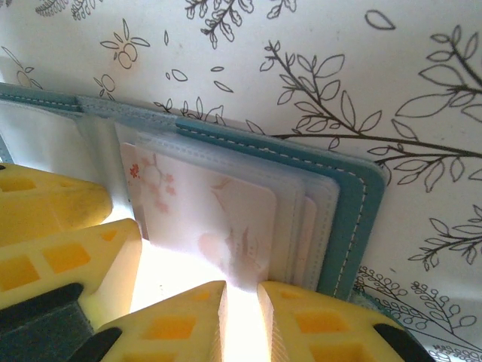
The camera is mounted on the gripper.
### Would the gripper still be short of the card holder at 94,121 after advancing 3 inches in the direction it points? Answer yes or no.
no

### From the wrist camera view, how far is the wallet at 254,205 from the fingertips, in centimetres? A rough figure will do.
3 centimetres

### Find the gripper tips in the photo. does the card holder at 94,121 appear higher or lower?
higher

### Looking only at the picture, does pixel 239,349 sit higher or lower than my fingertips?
lower

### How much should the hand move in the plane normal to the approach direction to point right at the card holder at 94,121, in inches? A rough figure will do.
2 inches to the left and 2 inches up

